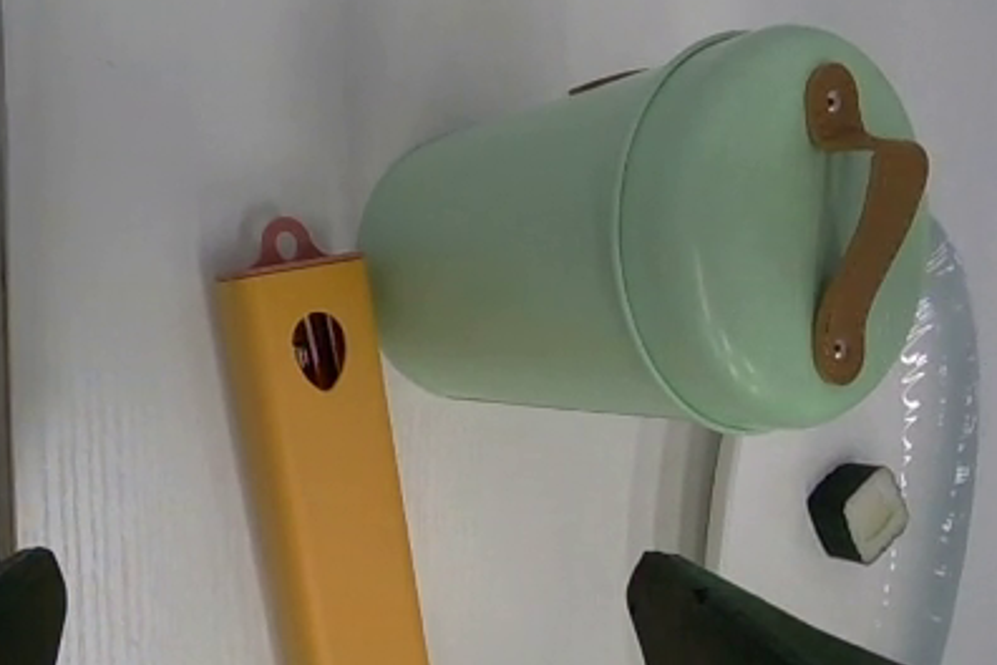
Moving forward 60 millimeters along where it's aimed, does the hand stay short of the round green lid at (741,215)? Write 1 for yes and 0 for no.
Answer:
1
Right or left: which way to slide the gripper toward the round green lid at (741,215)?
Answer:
Confirmed: right.
